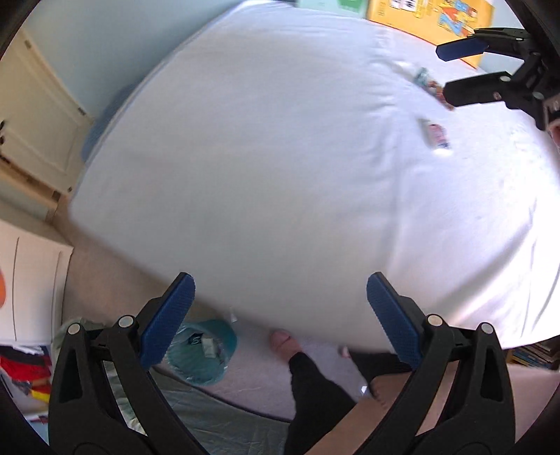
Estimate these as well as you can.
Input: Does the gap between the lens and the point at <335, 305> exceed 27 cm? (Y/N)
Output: N
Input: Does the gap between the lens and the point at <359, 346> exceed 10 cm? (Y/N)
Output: Y
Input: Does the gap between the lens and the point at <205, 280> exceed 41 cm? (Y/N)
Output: N
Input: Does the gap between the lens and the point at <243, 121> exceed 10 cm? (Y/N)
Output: Y
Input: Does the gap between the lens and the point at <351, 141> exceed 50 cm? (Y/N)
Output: N
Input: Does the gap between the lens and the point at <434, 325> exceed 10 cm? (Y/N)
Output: N
